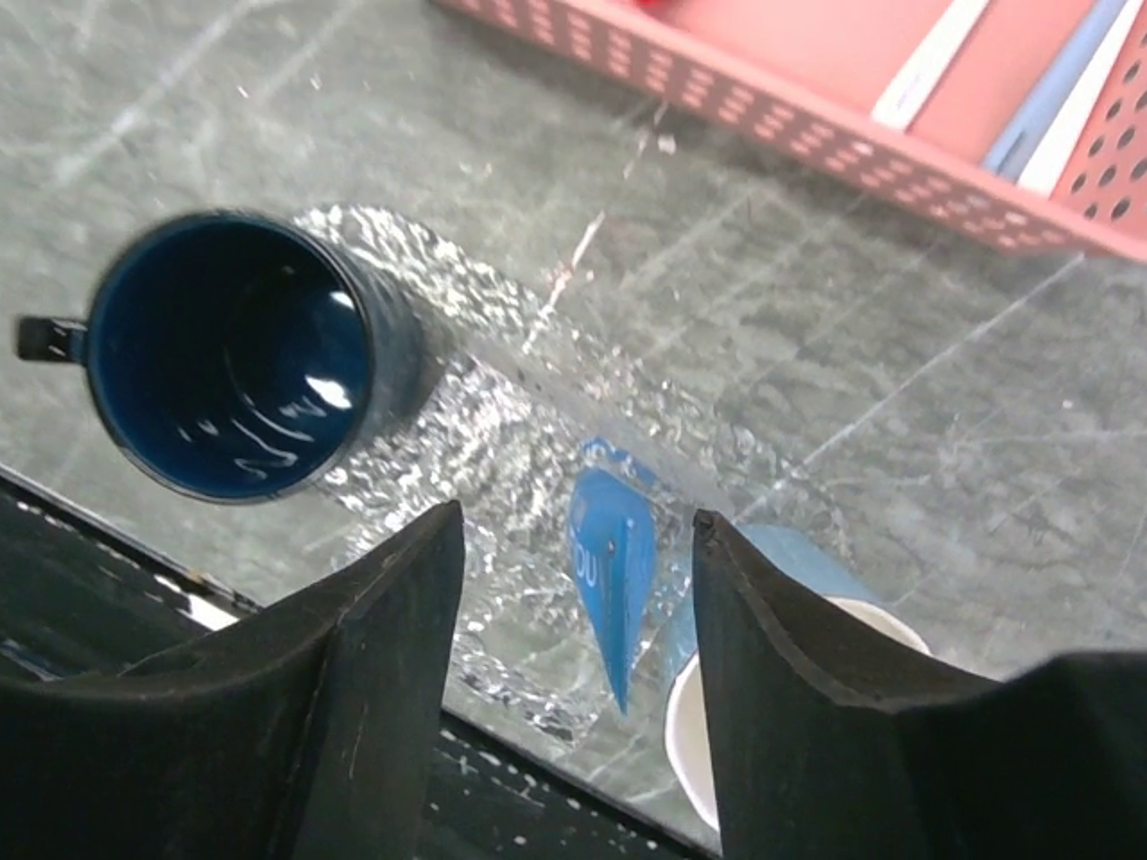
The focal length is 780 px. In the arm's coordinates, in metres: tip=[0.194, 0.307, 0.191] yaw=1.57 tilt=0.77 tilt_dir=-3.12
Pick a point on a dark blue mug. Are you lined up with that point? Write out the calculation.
Dark blue mug: pixel (250, 341)
Going straight down, the gripper lands at: (601, 430)
Gap right in the picture ≈ -0.139 m
Gap up in the picture ≈ 0.037 m
Picture right, in the arm's axes = (cos(yaw), sin(yaw)) = (cos(1.57), sin(1.57)) = (0.001, 1.000)
Picture up, in the arm's axes = (-sin(yaw), cos(yaw)) = (-1.000, 0.001)
Move = gap right × picture right + gap up × picture up = -0.139 × (0.001, 1.000) + 0.037 × (-1.000, 0.001) = (-0.037, -0.139) m
New position = tip + move = (0.194, 0.307) + (-0.037, -0.139) = (0.157, 0.168) m
Length of the move = √((-0.037)² + (-0.139)²) = 0.144 m
Lined up (within 0.02 m)? 0.144 ≥ 0.02, so no
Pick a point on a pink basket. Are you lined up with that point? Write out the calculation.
Pink basket: pixel (703, 49)
Going straight down, the gripper lands at: (601, 430)
Gap right in the picture ≈ 0.033 m
Gap up in the picture ≈ 0.123 m
Picture right, in the arm's axes = (cos(yaw), sin(yaw)) = (cos(1.57), sin(1.57)) = (0.001, 1.000)
Picture up, in the arm's axes = (-sin(yaw), cos(yaw)) = (-1.000, 0.001)
Move = gap right × picture right + gap up × picture up = 0.033 × (0.001, 1.000) + 0.123 × (-1.000, 0.001) = (-0.123, 0.033) m
New position = tip + move = (0.194, 0.307) + (-0.123, 0.033) = (0.071, 0.340) m
Length of the move = √((-0.123)² + 0.033²) = 0.127 m
Lined up (within 0.02 m)? 0.127 ≥ 0.02, so no
